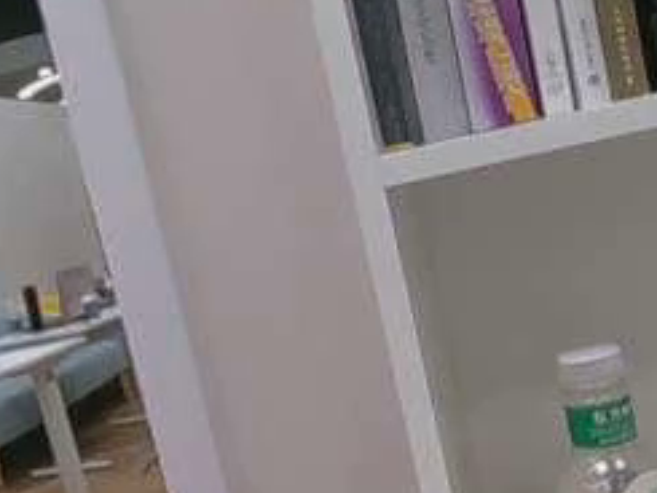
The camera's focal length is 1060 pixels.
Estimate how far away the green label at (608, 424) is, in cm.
60.3
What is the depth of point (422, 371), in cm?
59.8
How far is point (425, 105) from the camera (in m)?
0.65
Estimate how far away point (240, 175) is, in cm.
82.5
